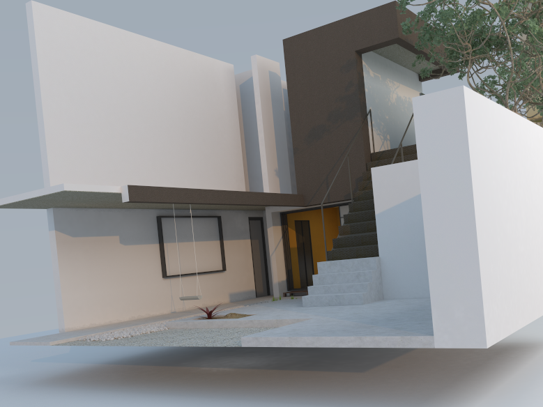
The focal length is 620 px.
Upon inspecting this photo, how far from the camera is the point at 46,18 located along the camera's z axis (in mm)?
11338

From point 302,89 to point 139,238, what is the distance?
4891 millimetres

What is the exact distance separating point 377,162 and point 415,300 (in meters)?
3.95

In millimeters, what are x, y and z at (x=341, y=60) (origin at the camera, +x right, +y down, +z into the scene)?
(1486, -2985, 13372)

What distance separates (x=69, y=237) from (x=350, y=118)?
245 inches

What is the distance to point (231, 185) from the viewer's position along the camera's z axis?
1495 cm

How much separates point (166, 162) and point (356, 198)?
412 cm

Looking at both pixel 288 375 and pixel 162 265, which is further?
pixel 162 265

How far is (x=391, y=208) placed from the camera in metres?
10.3

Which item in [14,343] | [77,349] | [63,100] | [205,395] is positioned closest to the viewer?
[205,395]

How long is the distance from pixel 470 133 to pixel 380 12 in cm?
792

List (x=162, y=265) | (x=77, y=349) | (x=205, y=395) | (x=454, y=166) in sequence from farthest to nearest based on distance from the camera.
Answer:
(x=77, y=349) → (x=162, y=265) → (x=205, y=395) → (x=454, y=166)

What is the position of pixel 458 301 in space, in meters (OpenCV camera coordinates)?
(1.71, 0.89, 5.57)

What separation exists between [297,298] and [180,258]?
2705 millimetres

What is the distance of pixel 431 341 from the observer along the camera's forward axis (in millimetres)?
5699

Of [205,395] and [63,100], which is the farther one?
[63,100]

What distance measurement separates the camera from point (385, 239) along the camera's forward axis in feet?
34.0

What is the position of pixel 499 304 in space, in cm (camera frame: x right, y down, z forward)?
(219, 97, 584)

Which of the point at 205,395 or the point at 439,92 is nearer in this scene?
the point at 439,92

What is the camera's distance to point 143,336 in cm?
919

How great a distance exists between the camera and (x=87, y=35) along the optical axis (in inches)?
474

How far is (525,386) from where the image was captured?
6427 millimetres

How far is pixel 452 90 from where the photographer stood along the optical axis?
18.6 ft
